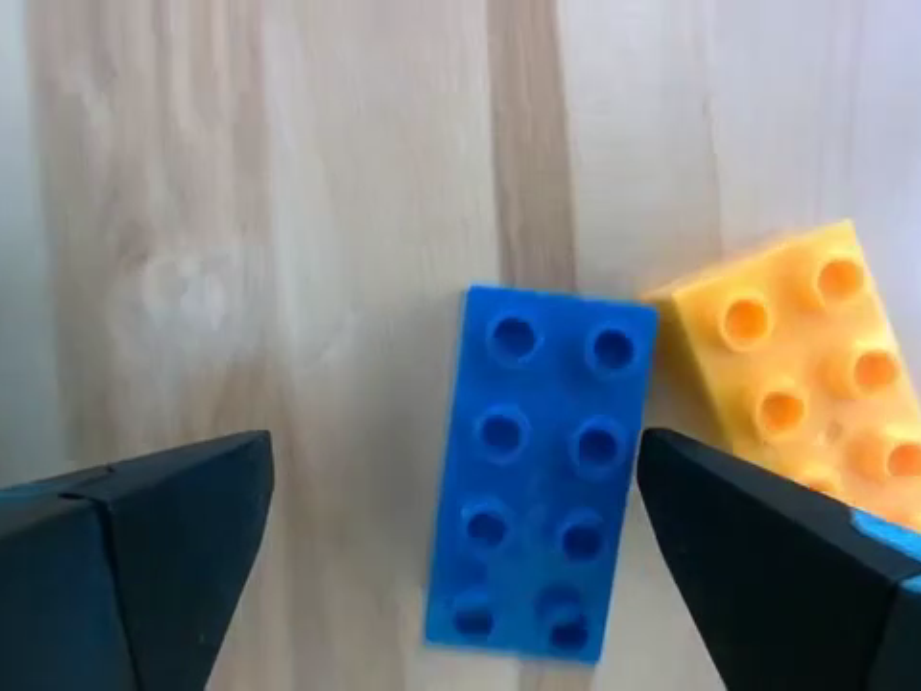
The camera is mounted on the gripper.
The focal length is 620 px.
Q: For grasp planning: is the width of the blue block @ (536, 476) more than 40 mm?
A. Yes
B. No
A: B. No
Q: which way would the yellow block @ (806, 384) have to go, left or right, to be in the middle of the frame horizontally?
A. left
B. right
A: A. left
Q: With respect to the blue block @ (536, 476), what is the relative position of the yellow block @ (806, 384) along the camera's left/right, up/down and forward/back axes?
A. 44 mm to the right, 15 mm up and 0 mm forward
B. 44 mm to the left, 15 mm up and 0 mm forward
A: A. 44 mm to the right, 15 mm up and 0 mm forward
